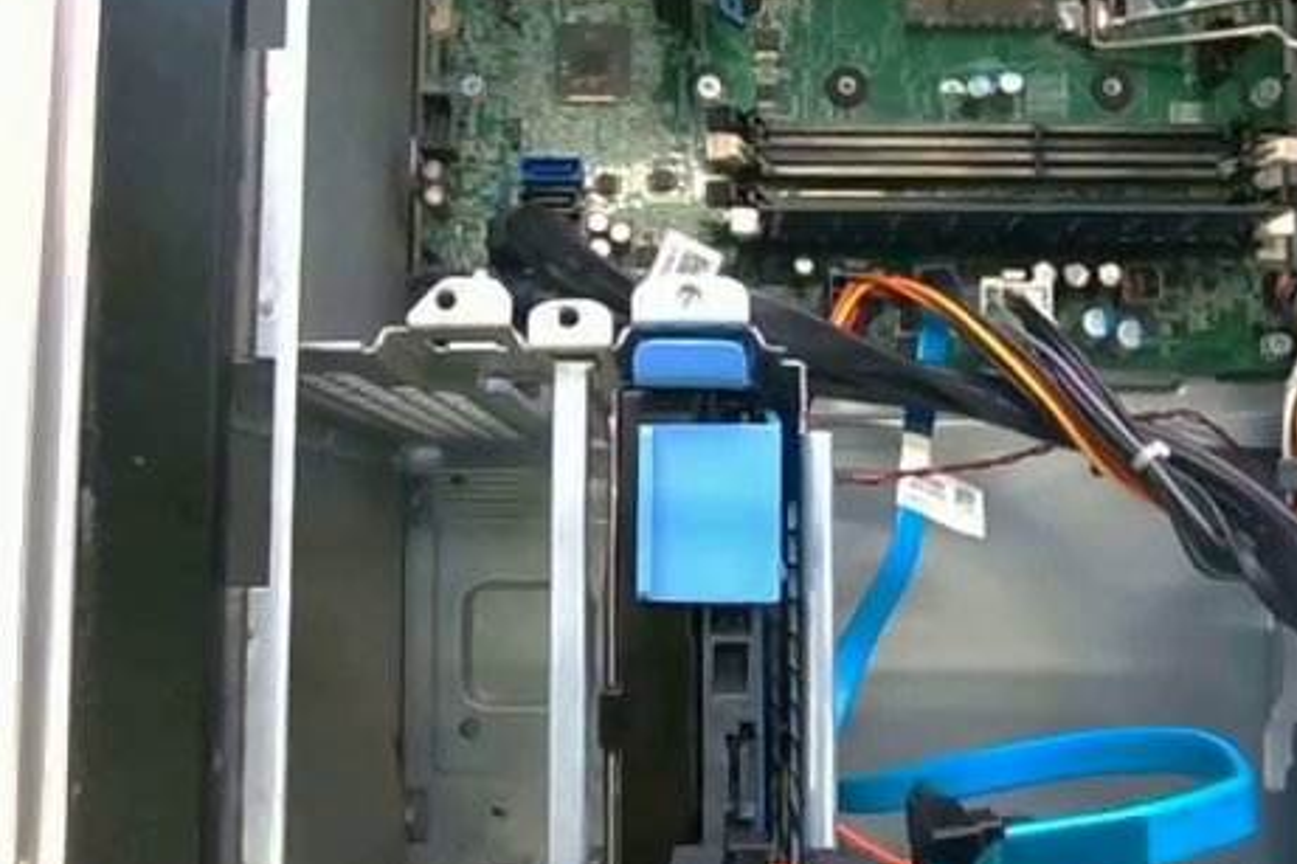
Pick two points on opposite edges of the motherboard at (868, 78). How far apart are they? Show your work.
Real span ≈ 24.2 cm
Opposite edges: (426, 78), (1287, 78)
Apparent span = 1287 − 426 = 861 px
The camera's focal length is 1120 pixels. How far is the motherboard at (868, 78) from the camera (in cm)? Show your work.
Depth = focal length × real span / apparent span = 1120 × 24.2 / 861 = 31.5 cm
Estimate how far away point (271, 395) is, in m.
0.154
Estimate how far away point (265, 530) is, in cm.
15.3
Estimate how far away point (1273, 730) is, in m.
0.259
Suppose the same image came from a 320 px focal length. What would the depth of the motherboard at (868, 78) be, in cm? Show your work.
Depth = focal length × real span / apparent span = 320 × 24.2 / 861 = 9.0 cm
